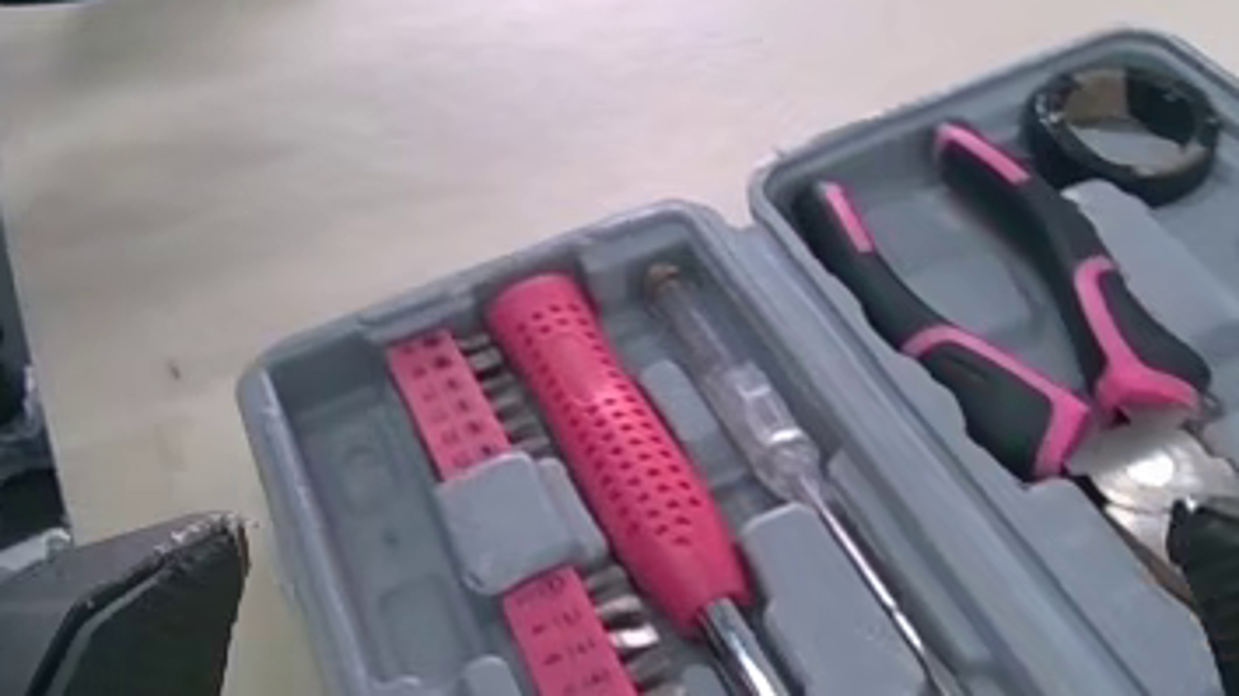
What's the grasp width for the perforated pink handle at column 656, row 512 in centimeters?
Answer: 2.2 cm
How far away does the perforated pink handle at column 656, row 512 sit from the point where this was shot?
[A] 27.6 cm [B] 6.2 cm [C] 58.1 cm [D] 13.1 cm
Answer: A
